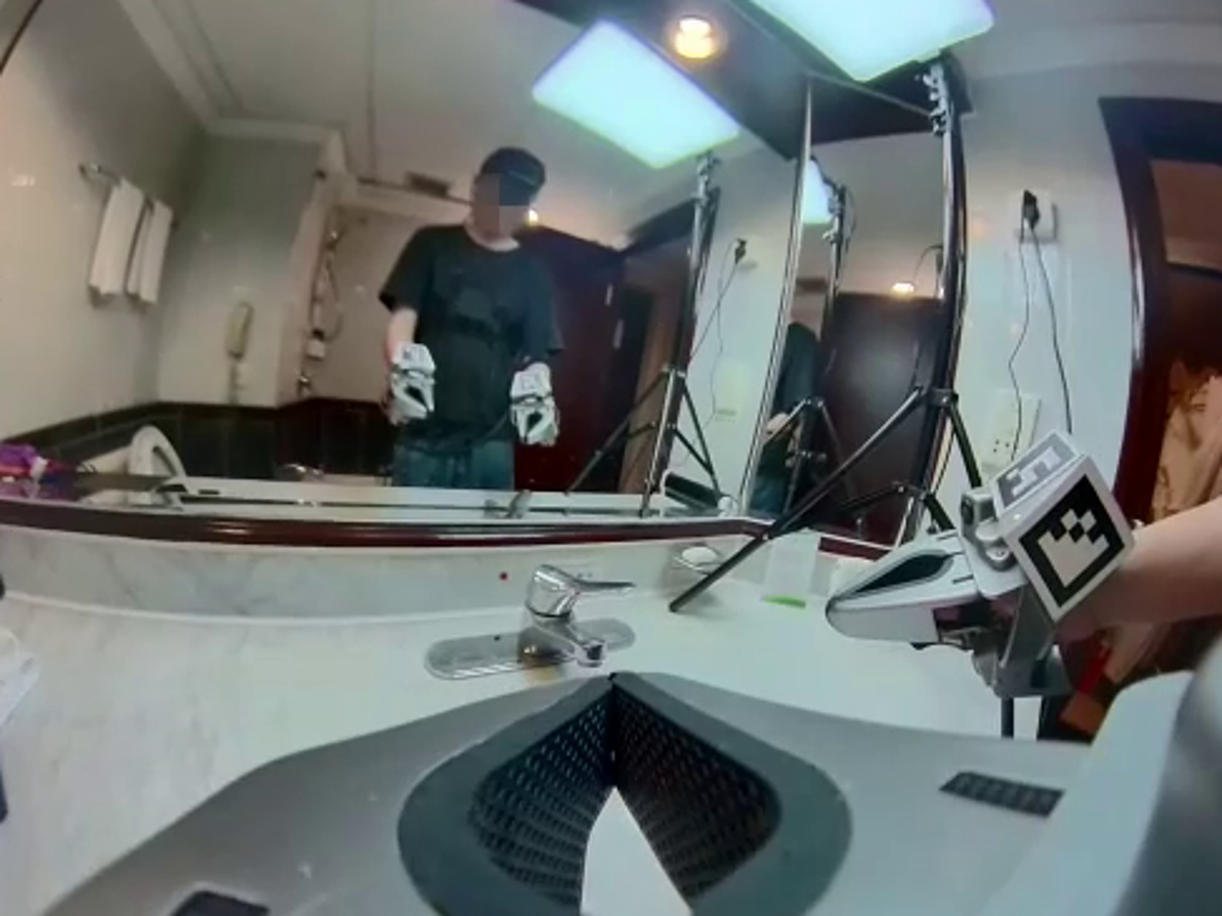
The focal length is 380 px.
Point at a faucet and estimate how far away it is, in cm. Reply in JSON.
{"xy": [550, 598], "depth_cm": 40.7}
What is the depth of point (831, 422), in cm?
88.1
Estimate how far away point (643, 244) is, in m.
1.670
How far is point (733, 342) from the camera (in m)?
1.082
